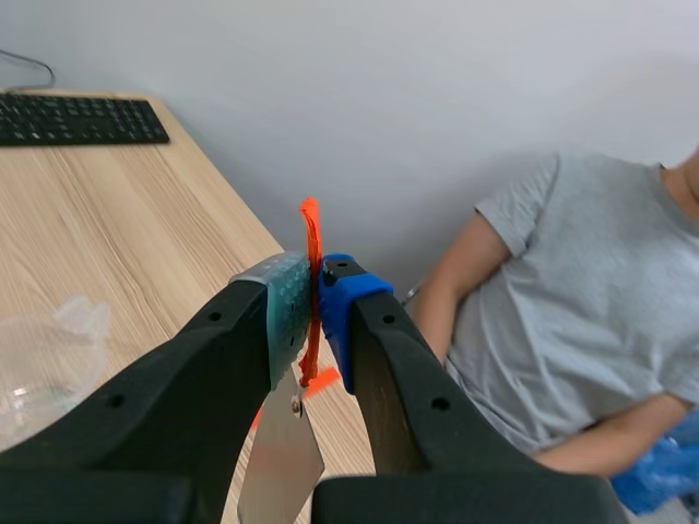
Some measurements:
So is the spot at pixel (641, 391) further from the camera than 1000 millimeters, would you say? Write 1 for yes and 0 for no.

0

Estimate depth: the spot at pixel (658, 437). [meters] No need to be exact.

0.74 meters

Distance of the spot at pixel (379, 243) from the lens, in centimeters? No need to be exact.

105 centimeters

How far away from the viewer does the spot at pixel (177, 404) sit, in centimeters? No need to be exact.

7 centimeters

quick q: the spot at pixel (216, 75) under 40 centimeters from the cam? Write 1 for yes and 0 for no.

0

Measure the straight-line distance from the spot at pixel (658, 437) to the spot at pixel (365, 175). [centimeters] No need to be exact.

74 centimeters

